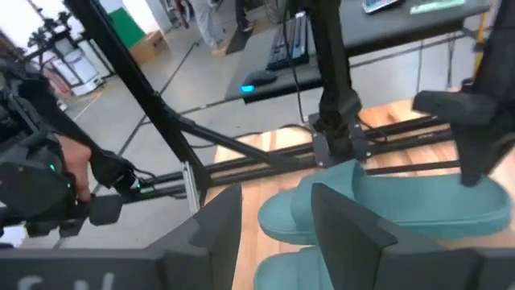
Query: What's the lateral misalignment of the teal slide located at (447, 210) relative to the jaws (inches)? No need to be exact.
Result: right 8 in
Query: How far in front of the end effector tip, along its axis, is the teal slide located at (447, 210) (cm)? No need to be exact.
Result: about 15 cm
